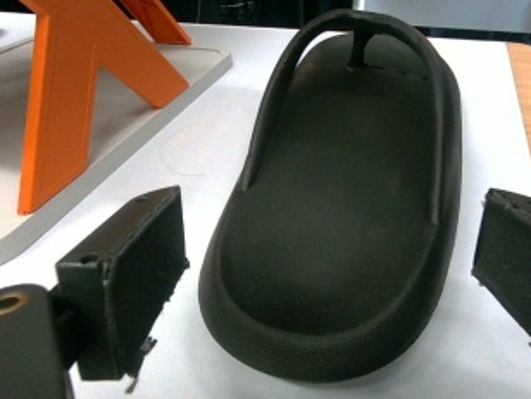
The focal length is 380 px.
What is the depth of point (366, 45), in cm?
27.2
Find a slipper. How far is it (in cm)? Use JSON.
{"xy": [326, 259], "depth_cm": 14.0}
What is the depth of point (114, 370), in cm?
6.7
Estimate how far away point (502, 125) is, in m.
0.242
